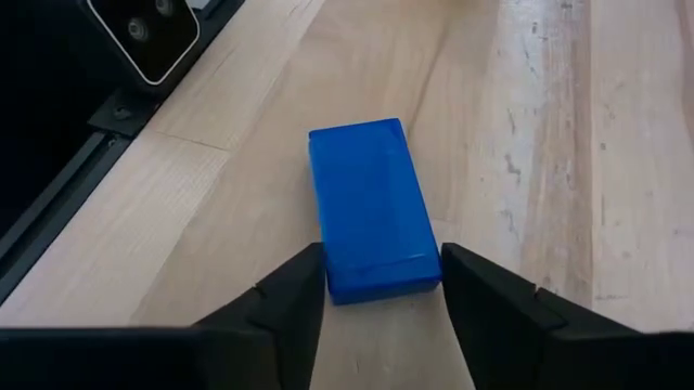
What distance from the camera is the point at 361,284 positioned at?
0.10 m

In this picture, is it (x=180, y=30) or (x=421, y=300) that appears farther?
(x=180, y=30)

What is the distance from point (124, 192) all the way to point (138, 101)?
4.7 cm

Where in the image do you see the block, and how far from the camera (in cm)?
(374, 206), 10.7 cm

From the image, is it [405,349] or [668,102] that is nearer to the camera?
[405,349]

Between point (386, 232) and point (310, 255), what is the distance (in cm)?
2.4

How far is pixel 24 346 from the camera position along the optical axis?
3.5 centimetres

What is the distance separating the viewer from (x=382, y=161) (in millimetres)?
115

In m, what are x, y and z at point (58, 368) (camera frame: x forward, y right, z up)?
(0.036, -0.030, -0.018)

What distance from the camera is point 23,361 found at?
0.04 metres

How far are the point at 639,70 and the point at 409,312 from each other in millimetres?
158

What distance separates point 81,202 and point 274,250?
0.08 metres

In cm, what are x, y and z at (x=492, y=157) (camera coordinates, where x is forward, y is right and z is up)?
(13.8, 5.6, 1.6)

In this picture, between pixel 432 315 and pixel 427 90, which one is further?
pixel 427 90

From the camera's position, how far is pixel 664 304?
0.11 m

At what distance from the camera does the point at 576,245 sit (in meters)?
0.12

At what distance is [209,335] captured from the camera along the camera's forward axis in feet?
0.12

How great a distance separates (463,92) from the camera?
15.6 cm
